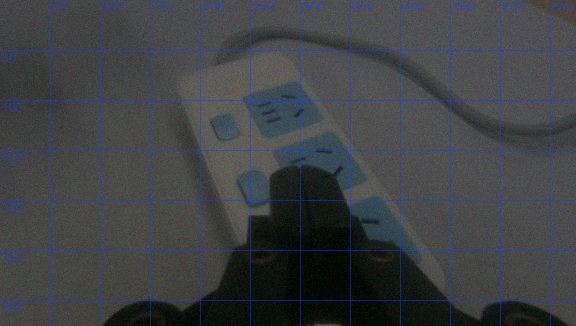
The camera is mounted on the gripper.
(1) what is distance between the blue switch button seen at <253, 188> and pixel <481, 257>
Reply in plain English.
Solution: Just about 11.7 cm.
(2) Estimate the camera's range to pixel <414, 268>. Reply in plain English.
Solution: I'd estimate 6.7 cm.
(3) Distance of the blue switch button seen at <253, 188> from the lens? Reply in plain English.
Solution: 16.3 cm from the camera.
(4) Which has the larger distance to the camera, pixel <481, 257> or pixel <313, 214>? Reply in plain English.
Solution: Pixel <481, 257> lies farther out.
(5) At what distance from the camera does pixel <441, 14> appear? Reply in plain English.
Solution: Looks like 30.7 cm.
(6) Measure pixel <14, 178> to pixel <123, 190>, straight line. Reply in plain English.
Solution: Best guess: 6.6 cm.
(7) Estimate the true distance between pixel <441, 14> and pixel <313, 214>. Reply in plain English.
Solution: Best guess: 28.6 cm.
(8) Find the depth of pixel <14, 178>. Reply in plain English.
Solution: It's 19.5 cm away.
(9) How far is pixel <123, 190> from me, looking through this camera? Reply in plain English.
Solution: Estimated at 19.3 cm.
